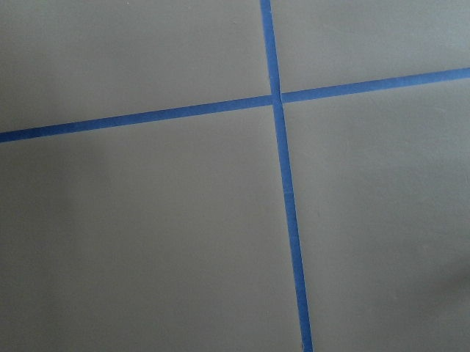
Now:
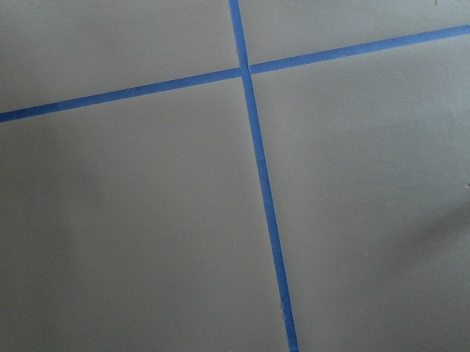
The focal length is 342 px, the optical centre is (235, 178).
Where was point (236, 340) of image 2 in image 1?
out of view
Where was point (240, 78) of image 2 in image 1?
[271, 106]
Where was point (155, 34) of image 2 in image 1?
[181, 54]
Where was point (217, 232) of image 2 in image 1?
[238, 268]
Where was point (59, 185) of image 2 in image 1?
[73, 211]
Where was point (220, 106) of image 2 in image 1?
[248, 136]
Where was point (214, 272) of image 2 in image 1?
[234, 309]
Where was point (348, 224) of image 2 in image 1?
[377, 266]
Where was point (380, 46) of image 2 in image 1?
[423, 80]
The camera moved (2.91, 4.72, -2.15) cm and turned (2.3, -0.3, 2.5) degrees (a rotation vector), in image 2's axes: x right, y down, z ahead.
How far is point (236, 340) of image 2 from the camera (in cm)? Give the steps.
Match in image 1: out of view, so can't triangulate
Depth by eye ~ 36.5 cm
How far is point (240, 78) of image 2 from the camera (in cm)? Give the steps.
Match in image 1: (271, 106)
Lens distortion: small
Without the rotation = (271, 106) rotated by (-2.3, 0.3, -2.5) degrees = (270, 119)
Shift in y = 119 - 78 = 41 px
Pixels from centre = 119 - 178 = -59 px
Depth = (focal length * move down - pixels from centre * move ahead) / shift = (342 * 4.72 - (-59) * (-2.15)) / 41 = (1614.24 - 126.85) / 41 = 1487.39 / 41 = 36.3 cm
